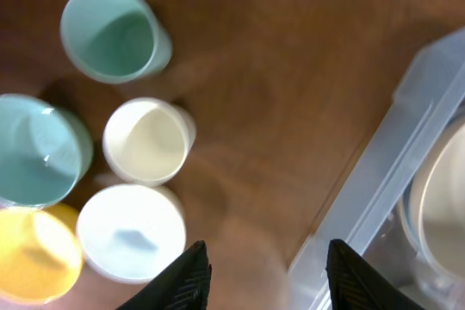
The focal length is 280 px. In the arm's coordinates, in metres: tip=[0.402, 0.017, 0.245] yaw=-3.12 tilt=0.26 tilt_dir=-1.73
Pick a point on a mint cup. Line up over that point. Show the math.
Mint cup: pixel (116, 41)
Going straight down, the gripper lands at: (260, 141)
Error right in the picture ≈ -0.158 m
Error up in the picture ≈ 0.111 m
Picture right, in the arm's axes = (cos(yaw), sin(yaw)) = (cos(-3.12), sin(-3.12)) = (-1.000, -0.022)
Picture up, in the arm's axes = (-sin(yaw), cos(yaw)) = (0.022, -1.000)
Move = error right · picture right + error up · picture up = -0.158 · (-1.000, -0.022) + 0.111 · (0.022, -1.000) = (0.160, -0.108) m
Target = tip + move = (0.402, 0.017) + (0.160, -0.108) = (0.562, -0.091) m
Length of the move = √(0.160² + (-0.108)²) = 0.193 m
Already lined up (within 0.02 m)? 0.193 ≥ 0.02, so no
